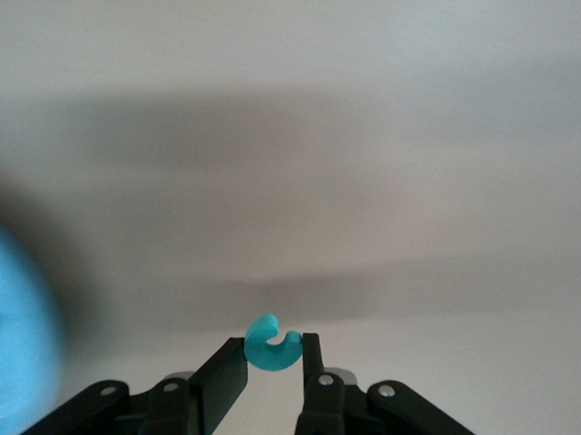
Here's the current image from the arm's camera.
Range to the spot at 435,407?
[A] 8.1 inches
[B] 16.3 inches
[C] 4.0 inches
[C]
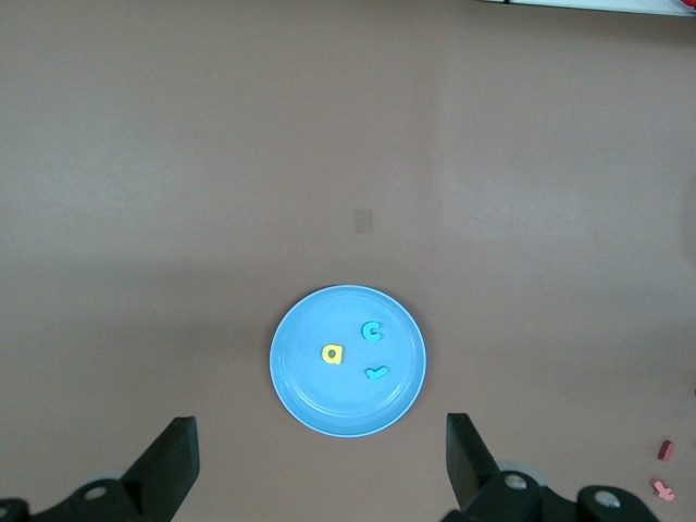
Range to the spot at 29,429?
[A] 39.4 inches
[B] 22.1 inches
[B]
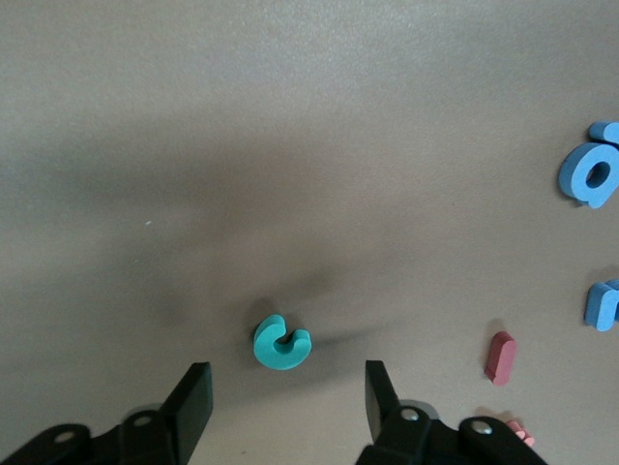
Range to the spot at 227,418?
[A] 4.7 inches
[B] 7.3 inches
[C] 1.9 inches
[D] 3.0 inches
[B]
